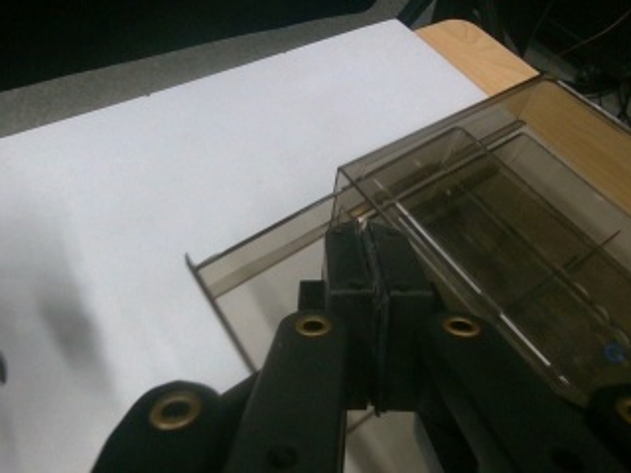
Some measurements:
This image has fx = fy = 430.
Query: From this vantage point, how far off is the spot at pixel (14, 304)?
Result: It's about 240 millimetres away.
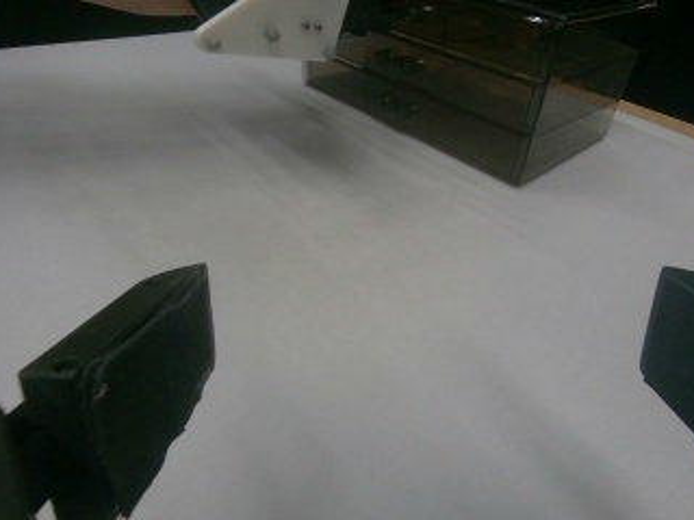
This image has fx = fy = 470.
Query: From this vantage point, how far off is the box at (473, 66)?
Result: It's about 293 millimetres away.
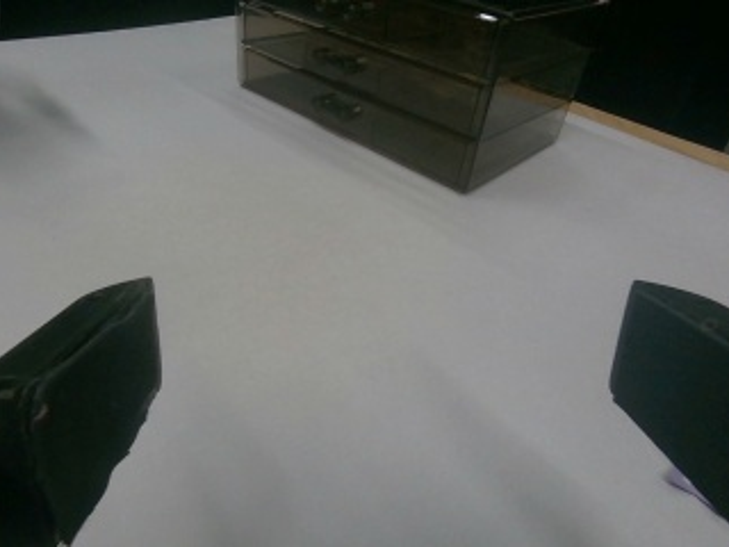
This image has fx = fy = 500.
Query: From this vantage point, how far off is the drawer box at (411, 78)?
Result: It's about 304 millimetres away.
